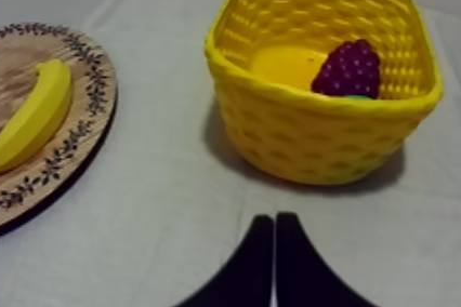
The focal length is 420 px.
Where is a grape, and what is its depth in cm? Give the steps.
Location: (348, 68)
Edge pixels: (322, 65), (379, 69)
Span in the image = √((379 - 322)² + (69 - 65)²) = 57 px
Actual span ≈ 5.5 cm
Depth = focal length × actual span / span in the image = 420 × 5.5 / 57 = 40.5 cm
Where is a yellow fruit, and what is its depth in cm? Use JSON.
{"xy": [34, 122], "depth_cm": 30.2}
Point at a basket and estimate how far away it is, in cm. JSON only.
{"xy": [327, 133], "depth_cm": 27.9}
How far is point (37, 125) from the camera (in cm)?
30.3
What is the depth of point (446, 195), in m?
0.36
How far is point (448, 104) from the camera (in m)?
0.45
